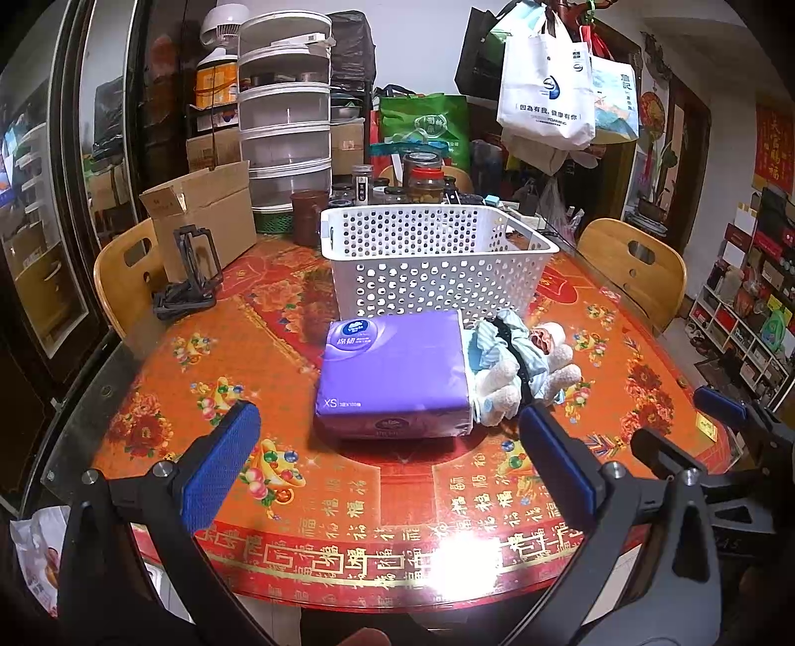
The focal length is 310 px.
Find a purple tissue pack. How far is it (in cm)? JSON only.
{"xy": [393, 375], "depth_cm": 23.2}
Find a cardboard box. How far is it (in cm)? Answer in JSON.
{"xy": [208, 198], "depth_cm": 46.3}
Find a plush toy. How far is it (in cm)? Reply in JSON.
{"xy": [542, 348], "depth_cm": 28.2}
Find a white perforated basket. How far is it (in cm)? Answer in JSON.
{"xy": [404, 259], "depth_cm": 32.9}
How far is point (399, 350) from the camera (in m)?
0.25
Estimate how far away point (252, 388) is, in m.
0.32
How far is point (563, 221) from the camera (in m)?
0.93
